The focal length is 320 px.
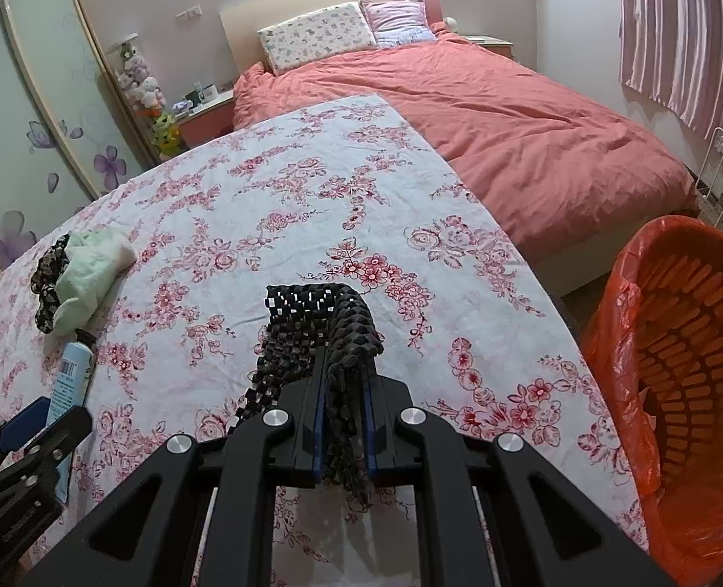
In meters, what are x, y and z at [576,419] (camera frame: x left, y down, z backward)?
(-0.086, 0.051, -0.097)

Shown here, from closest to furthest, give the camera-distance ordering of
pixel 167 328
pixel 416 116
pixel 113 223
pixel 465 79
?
1. pixel 167 328
2. pixel 113 223
3. pixel 416 116
4. pixel 465 79

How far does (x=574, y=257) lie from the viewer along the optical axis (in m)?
0.557

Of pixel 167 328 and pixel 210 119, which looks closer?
pixel 167 328

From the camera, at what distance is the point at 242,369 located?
137 mm

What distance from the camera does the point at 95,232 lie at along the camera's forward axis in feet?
0.603

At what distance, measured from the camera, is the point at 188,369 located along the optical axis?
0.461ft

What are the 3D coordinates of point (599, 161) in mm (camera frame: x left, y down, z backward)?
(-592, -312, -561)

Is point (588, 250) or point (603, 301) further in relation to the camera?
point (588, 250)

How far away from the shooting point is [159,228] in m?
0.225

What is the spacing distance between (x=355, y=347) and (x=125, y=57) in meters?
2.268

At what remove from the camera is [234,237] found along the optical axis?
7.68 inches

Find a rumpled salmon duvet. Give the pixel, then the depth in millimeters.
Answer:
(527, 126), 704 millimeters

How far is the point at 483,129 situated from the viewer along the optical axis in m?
0.721

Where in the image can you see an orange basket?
(696,356)

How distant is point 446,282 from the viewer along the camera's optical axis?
14.7 cm

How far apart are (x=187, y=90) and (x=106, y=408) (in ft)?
7.404

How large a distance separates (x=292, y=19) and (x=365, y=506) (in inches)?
84.16

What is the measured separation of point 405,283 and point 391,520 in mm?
105
